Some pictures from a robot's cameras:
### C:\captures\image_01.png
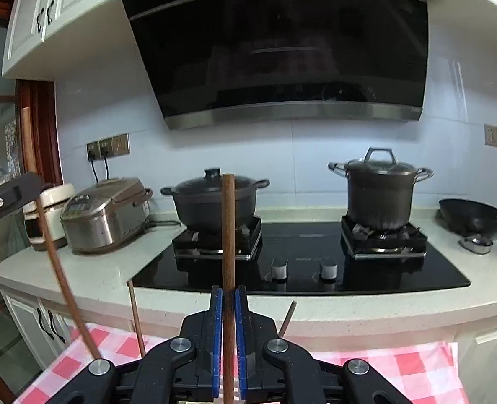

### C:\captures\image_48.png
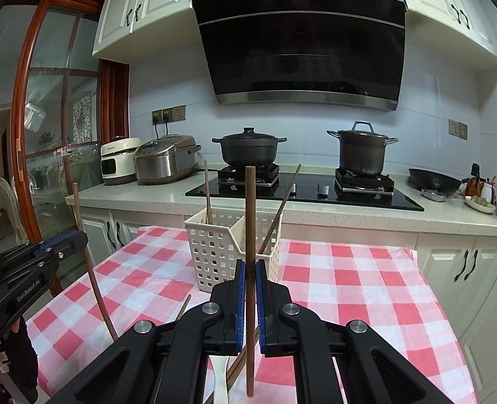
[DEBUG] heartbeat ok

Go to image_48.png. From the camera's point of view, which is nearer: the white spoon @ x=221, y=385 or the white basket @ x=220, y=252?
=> Pretty sure it's the white spoon.
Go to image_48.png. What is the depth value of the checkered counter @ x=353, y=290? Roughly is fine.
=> Around 36 cm.
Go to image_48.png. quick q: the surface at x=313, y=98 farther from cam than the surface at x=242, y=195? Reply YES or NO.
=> YES
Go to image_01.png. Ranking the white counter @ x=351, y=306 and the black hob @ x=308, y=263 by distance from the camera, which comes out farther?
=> the black hob
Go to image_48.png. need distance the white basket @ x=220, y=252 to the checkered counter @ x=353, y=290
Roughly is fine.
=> Around 27 cm, point to point.
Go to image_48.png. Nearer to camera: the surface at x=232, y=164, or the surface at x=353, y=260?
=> The surface at x=353, y=260 is nearer.
